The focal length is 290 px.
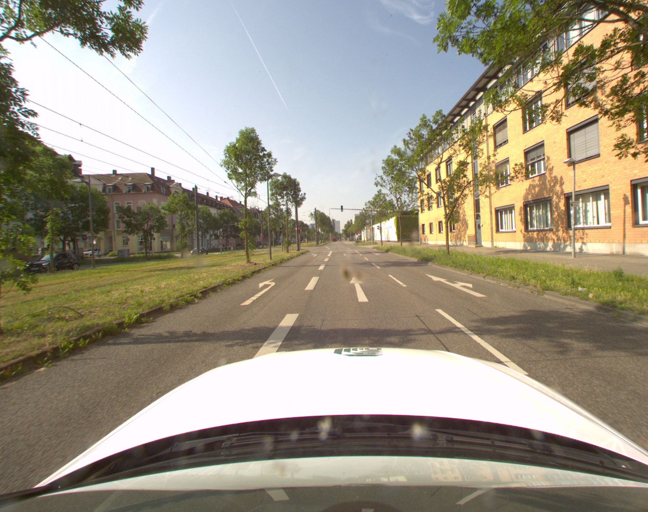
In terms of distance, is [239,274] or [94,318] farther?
[239,274]

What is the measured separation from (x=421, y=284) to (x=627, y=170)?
38.8 feet

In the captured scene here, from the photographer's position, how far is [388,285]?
891 centimetres

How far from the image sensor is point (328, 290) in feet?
28.3

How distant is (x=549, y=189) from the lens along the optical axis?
16322mm

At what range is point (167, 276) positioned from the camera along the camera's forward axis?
1281 cm

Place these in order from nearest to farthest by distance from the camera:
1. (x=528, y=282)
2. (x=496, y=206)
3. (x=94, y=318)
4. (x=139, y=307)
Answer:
(x=94, y=318) < (x=139, y=307) < (x=528, y=282) < (x=496, y=206)

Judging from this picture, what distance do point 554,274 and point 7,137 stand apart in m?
12.2

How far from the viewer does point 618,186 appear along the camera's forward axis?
12.0 meters

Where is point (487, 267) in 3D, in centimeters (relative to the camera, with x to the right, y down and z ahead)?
(605, 40, 1025)

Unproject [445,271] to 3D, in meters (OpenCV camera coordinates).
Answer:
(5.20, 0.65, 12.05)

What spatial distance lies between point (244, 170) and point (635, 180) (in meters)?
18.8

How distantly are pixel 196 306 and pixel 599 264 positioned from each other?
41.5 feet

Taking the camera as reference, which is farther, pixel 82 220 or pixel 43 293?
pixel 82 220

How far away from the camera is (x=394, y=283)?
30.7 ft

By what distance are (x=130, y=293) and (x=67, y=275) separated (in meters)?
11.6

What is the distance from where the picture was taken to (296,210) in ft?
116

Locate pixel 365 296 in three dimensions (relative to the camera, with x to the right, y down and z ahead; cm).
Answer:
(109, 101, 745)

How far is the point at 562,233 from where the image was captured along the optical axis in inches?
614

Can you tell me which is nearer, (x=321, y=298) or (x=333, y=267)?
(x=321, y=298)

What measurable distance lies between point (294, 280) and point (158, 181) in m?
69.2

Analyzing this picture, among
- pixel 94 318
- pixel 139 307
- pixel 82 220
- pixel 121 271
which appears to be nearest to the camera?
pixel 94 318

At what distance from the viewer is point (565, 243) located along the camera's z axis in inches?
608
